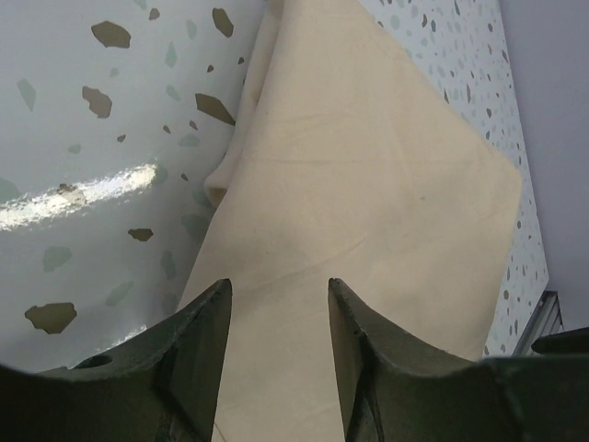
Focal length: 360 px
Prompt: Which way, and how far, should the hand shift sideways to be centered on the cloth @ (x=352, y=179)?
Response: 4.1 cm right.

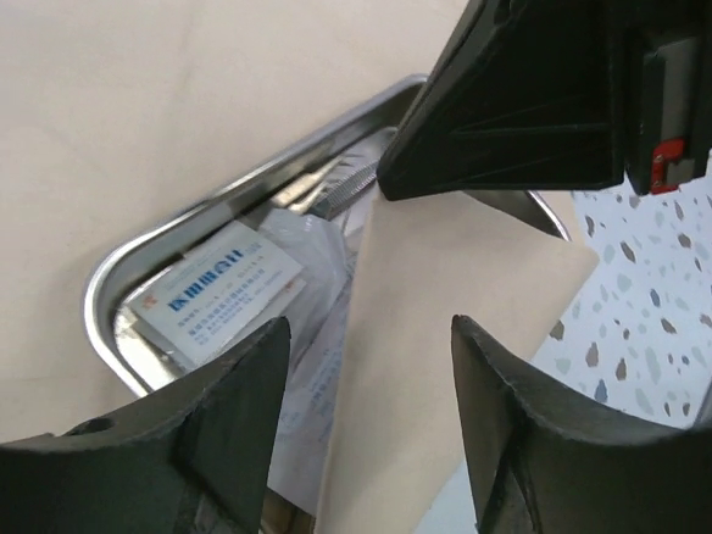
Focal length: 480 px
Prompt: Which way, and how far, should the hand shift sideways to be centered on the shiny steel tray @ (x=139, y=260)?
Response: 10.1 cm left.

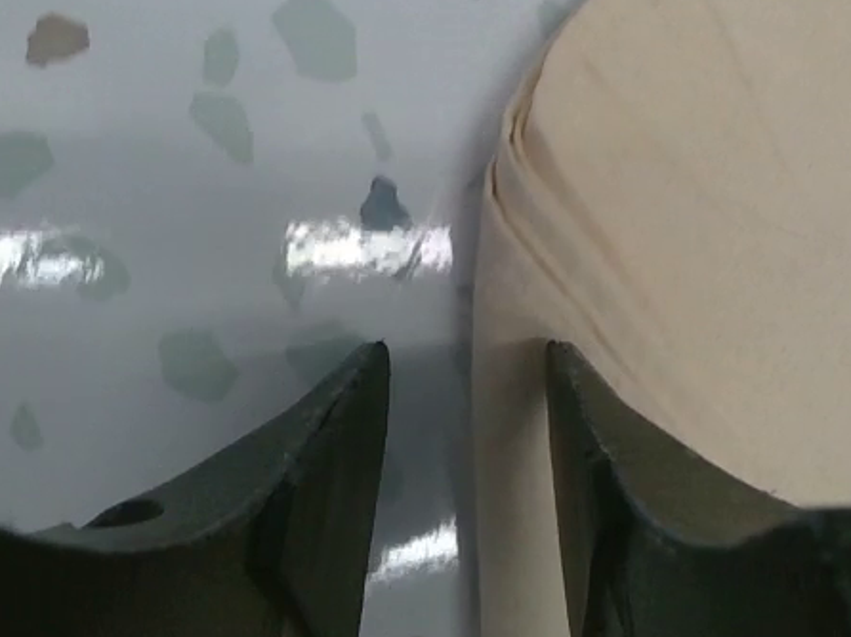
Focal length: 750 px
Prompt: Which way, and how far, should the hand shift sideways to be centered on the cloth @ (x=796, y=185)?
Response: 8.3 cm right.

